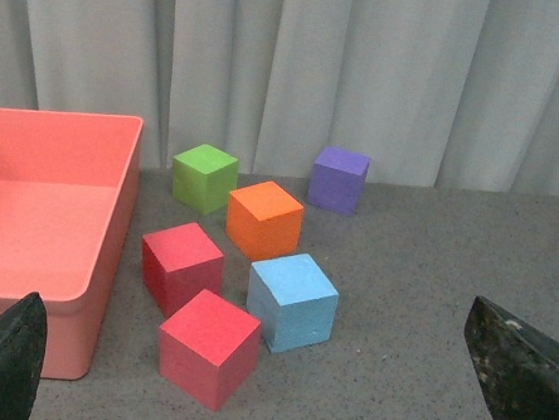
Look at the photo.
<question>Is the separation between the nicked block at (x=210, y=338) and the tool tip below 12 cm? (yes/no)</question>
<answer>No.</answer>
